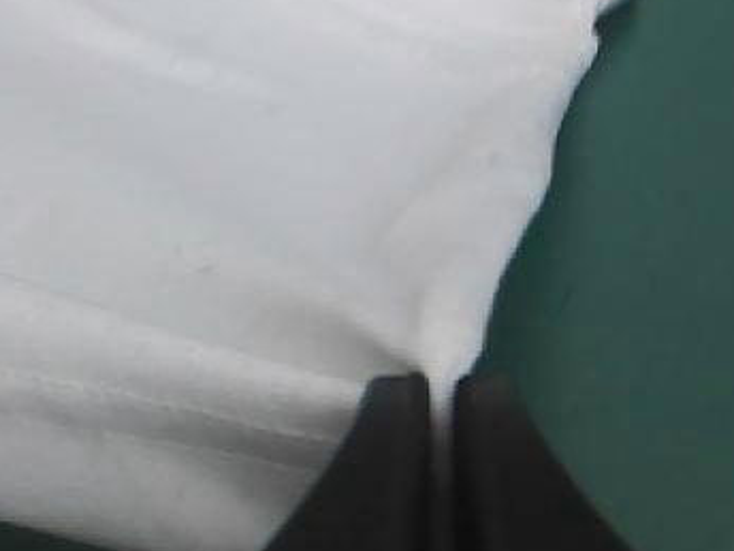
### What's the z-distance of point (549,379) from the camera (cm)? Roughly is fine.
about 45 cm

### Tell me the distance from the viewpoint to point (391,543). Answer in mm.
about 86 mm

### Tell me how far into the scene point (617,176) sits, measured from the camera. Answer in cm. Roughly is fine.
about 46 cm

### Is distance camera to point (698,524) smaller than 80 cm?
yes

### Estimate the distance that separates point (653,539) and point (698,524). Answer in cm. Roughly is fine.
about 2 cm

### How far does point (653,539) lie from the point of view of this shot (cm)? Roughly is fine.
about 42 cm

